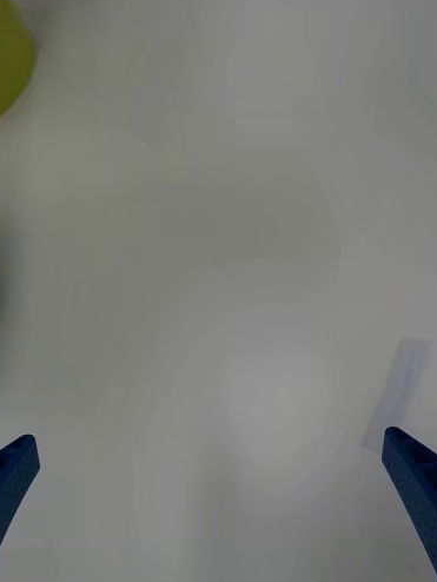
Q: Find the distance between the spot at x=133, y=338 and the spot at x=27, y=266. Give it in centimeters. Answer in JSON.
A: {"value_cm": 12.9}
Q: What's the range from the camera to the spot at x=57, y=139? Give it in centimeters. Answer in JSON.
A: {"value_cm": 46.5}
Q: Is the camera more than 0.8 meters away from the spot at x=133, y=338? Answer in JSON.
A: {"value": false}
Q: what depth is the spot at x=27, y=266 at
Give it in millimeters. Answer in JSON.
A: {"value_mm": 421}
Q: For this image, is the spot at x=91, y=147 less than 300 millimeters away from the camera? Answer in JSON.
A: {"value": false}
